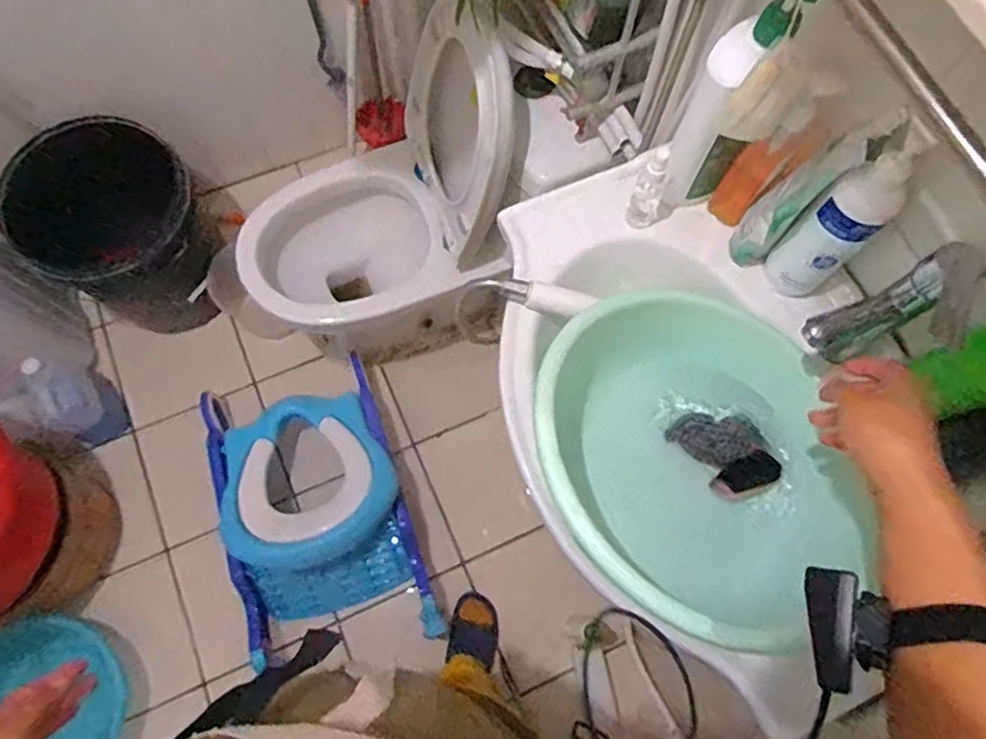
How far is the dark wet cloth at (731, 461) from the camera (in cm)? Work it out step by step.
Opposite edges: (690, 412), (764, 490)
True size: about 11.9 cm
Apparent size = sqrt((764 - 690)^2 + (490 - 412)^2) = 108 px
Focal length: about 620 px
Distance = focal length * true size / apparent size = 620 * 11.9 / 108 = 68.3 cm
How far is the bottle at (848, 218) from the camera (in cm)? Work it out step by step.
Opposite edges: (771, 287), (930, 138)
True size: about 21.4 cm
Apparent size = sqrt((930 - 771)^2 + (287 - 138)^2) = 218 px
Distance = focal length * true size / apparent size = 620 * 21.4 / 218 = 60.9 cm
